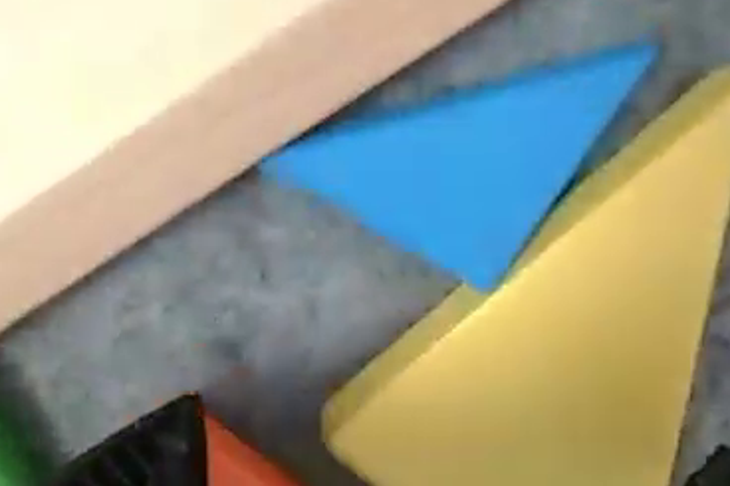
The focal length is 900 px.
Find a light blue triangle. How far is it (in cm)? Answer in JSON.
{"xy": [471, 163], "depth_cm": 11.5}
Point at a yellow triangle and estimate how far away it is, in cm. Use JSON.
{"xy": [560, 423], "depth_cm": 13.3}
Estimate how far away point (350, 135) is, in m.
0.112
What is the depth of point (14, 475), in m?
0.133
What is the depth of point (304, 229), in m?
0.127
